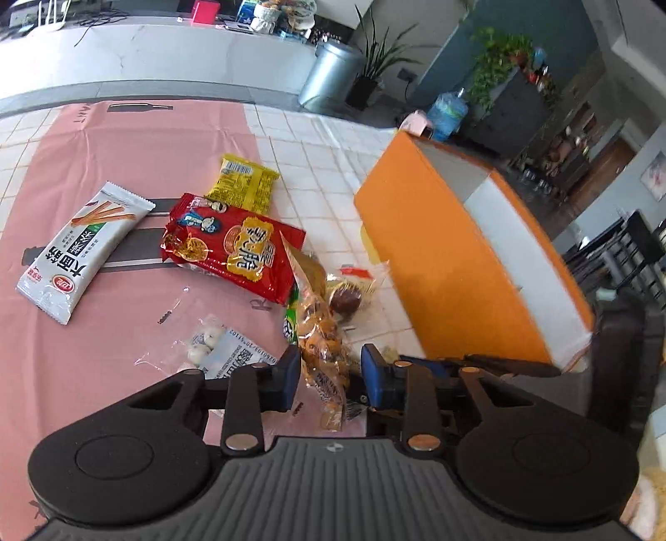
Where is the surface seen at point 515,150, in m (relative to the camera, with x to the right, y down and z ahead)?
(2.106, -1.519, 2.996)

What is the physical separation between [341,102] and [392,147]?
4.994 feet

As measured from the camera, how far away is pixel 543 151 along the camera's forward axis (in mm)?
3698

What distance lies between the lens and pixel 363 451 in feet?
0.19

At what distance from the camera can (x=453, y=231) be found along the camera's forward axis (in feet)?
0.88

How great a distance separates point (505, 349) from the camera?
22.5cm

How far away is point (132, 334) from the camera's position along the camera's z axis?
0.620 ft

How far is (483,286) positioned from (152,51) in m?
1.67

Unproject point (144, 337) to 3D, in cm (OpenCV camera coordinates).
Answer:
(-13.8, 4.1, 19.3)

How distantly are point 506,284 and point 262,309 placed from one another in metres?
0.20

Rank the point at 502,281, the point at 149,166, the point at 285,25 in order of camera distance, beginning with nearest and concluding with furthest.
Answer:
the point at 502,281
the point at 149,166
the point at 285,25

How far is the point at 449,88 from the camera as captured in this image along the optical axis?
90.14 inches

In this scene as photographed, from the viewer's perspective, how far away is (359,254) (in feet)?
1.14

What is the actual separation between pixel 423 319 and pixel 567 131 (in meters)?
5.67

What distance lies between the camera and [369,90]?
182.3 centimetres

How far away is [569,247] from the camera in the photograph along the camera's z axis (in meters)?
2.72

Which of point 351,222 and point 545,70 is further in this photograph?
point 545,70

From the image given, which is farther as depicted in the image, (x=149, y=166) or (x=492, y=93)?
(x=492, y=93)

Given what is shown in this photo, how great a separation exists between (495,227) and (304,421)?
40.5cm

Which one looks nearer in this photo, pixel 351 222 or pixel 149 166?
pixel 149 166

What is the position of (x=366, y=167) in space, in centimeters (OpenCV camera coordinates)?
(4.9, -18.1, 47.6)

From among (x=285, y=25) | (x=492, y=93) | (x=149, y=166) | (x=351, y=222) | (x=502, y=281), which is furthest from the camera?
(x=492, y=93)

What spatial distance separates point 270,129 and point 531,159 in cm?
448.0
